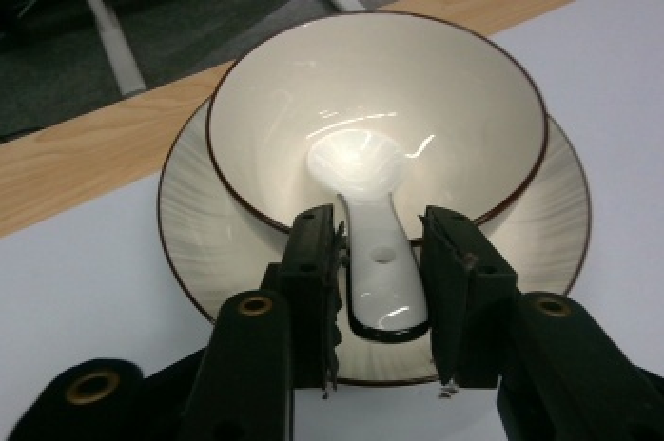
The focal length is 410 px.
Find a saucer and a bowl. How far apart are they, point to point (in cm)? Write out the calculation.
Saucer: at (221, 242), depth: about 17.6 cm
Bowl: at (394, 75), depth: about 17.9 cm
Difference in the image plane: about 10.4 cm
Depth difference = 17.9 - 17.6 = 0.3 cm
Distance = sqrt(difference in the image plane^2 + depth difference^2) = sqrt(10.4^2 + 0.3^2) = 10.4 cm
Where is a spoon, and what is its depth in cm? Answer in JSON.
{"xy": [356, 156], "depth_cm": 17.7}
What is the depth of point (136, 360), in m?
0.168
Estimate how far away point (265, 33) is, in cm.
134.1
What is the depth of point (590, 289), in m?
0.180
